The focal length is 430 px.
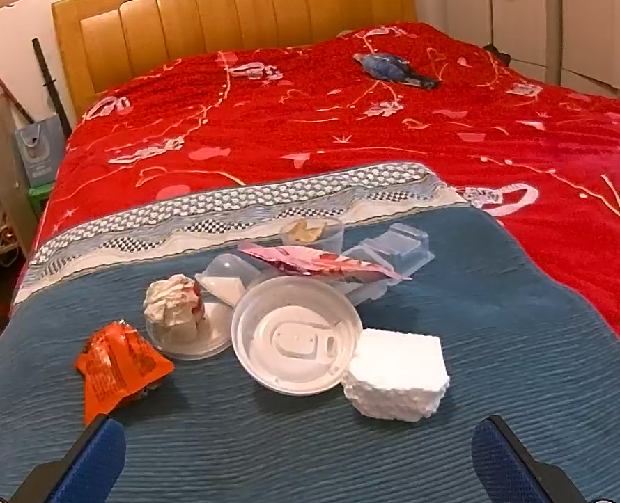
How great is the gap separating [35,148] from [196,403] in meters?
1.801

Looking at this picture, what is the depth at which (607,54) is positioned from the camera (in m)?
1.397

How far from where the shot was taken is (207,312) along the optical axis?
0.394m

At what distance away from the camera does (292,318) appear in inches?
12.73

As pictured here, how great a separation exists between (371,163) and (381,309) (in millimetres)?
372

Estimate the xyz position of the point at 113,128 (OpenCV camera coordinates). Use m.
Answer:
(-0.628, -0.414, 1.254)

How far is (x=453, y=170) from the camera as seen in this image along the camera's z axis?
66.3 cm

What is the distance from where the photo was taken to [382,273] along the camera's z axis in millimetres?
335

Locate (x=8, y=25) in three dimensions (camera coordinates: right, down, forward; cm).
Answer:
(-136.6, -110.0, 141.5)

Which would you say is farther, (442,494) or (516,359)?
(516,359)

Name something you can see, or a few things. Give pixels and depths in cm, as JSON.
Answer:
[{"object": "white round lid", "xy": [296, 336], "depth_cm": 31.1}, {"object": "orange snack wrapper", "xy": [118, 371], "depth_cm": 30.1}, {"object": "white foam block", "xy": [397, 374], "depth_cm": 25.1}, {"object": "pink wrapper", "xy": [320, 263], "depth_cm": 34.9}]

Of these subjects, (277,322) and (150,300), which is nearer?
(277,322)

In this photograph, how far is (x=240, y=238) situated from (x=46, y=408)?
30.4 cm

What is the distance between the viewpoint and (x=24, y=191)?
1589 mm

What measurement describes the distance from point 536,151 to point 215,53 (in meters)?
1.295

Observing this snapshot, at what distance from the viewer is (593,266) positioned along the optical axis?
0.411 m

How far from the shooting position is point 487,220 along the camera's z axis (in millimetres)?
487

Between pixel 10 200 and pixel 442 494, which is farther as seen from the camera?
pixel 10 200
